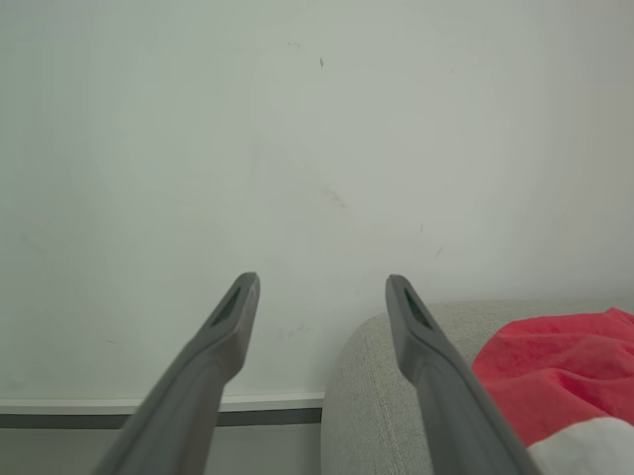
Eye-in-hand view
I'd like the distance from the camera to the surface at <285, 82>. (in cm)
38.8
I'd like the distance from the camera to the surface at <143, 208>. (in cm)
43.3
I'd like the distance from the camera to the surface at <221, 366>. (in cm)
7.7
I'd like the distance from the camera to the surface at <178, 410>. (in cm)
6.1
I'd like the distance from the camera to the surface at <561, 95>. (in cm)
39.8
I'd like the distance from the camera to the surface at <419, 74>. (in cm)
38.9
